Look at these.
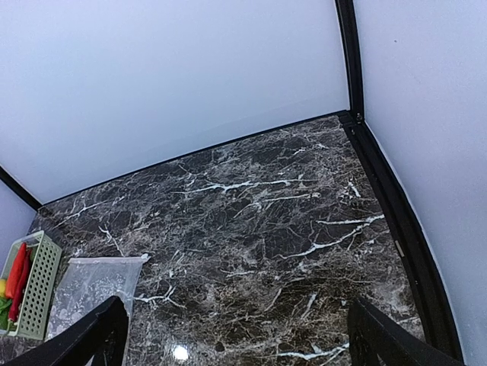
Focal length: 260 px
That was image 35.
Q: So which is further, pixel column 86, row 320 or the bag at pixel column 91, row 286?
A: bag at pixel column 91, row 286
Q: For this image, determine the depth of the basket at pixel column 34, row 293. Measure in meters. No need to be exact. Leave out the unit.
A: 0.46
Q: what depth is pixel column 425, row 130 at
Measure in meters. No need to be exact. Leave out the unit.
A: 0.31
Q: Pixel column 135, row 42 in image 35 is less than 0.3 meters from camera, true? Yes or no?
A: No
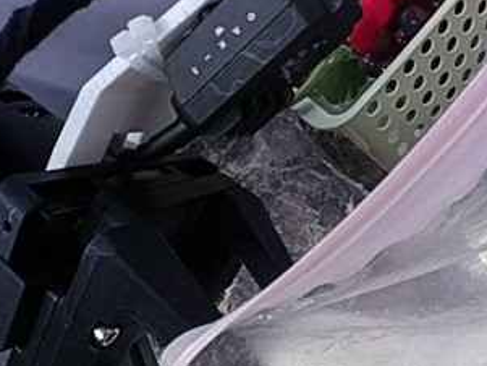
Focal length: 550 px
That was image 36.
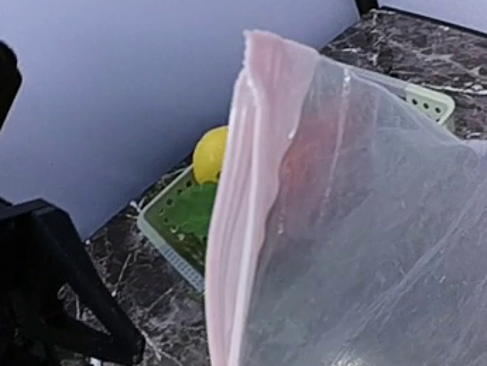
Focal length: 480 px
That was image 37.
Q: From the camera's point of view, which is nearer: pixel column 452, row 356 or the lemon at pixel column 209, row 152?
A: pixel column 452, row 356
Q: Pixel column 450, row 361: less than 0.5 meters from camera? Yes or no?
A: Yes
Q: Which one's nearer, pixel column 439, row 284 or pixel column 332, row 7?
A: pixel column 439, row 284
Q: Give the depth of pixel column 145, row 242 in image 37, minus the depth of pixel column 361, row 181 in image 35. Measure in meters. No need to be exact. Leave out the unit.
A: 0.16
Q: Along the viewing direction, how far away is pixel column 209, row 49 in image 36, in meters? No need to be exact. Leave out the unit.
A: 0.13
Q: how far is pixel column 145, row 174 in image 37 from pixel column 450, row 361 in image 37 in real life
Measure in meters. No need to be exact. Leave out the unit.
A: 0.53
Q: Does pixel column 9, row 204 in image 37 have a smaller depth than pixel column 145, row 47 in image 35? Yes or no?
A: Yes
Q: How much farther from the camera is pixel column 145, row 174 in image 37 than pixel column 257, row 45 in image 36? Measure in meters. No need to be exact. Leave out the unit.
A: 0.58
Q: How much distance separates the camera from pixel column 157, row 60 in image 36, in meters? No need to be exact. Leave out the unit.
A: 0.14
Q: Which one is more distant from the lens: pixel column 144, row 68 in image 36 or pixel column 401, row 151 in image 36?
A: pixel column 401, row 151 in image 36
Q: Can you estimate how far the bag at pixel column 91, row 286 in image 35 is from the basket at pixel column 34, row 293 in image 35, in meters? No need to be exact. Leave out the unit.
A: 0.18
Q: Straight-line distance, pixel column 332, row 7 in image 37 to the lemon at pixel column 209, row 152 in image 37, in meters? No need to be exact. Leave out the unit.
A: 0.45
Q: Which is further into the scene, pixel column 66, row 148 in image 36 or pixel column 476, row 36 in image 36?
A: pixel column 476, row 36 in image 36
